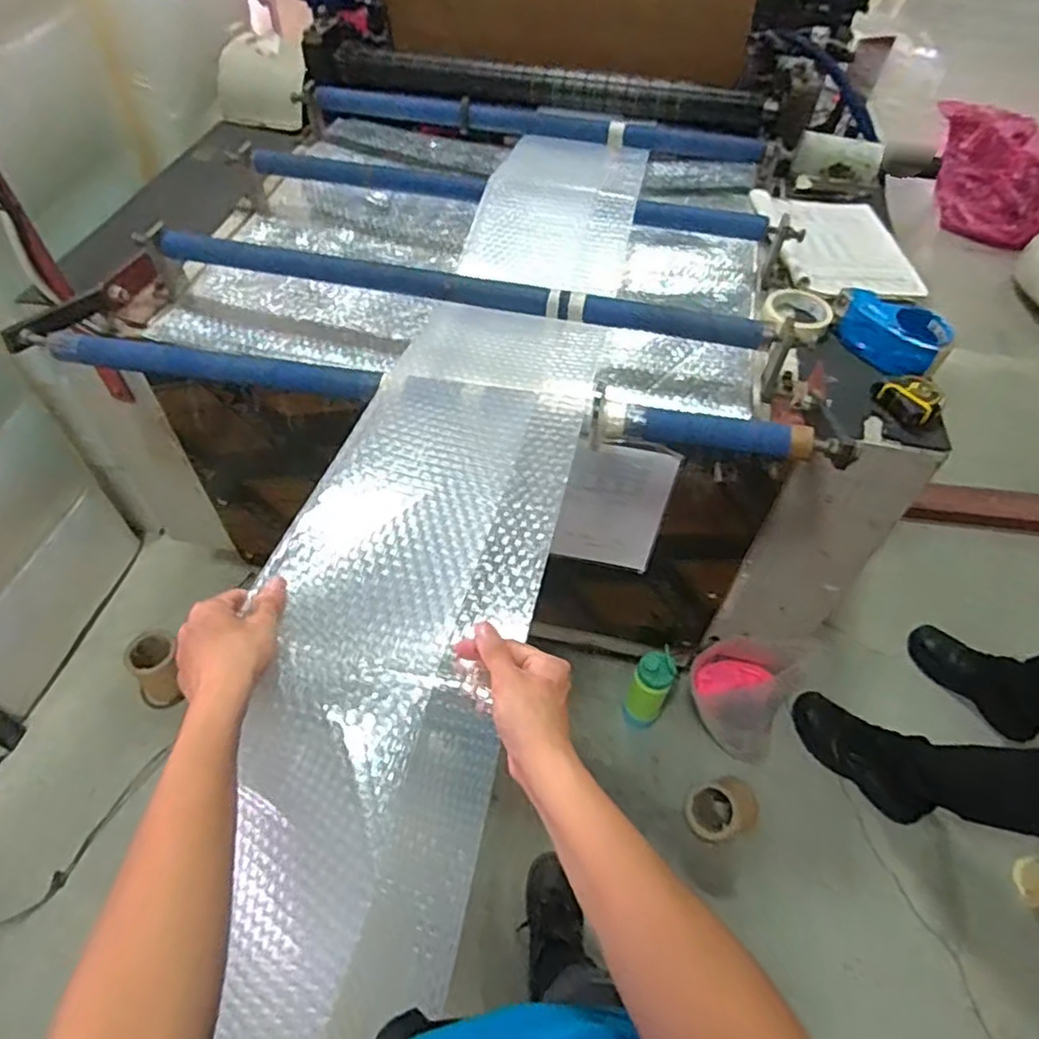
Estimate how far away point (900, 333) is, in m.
0.909
